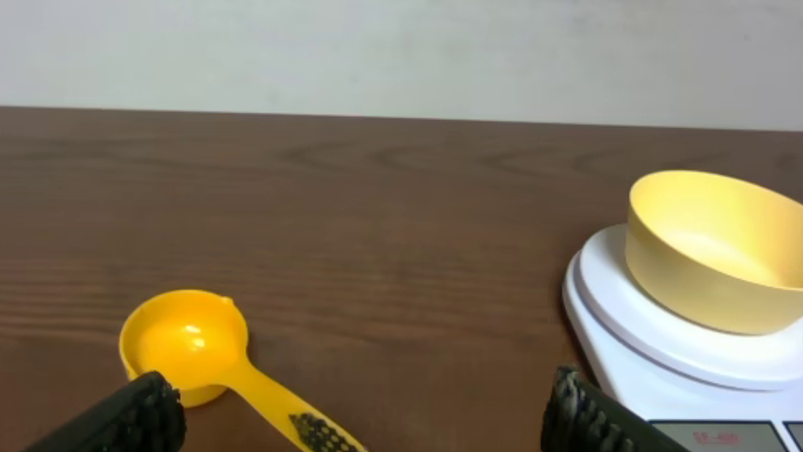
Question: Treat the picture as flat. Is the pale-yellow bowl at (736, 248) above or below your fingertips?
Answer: Above

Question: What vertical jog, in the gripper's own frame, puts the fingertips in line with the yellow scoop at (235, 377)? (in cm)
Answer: Down 11.7 centimetres

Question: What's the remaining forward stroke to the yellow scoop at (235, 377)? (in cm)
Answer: About 13.5 centimetres

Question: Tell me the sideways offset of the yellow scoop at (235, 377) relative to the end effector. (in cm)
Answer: Left 6.7 centimetres

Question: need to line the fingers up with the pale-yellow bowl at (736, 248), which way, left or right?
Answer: Right

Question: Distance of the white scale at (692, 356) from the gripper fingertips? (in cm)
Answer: About 25.9 centimetres

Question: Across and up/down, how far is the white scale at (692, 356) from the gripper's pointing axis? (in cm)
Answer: Right 17.4 centimetres / down 11.7 centimetres

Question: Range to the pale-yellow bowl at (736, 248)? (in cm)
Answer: About 34.5 centimetres

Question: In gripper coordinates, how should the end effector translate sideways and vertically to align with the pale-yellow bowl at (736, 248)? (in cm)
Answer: Right 24.1 centimetres / down 9.6 centimetres

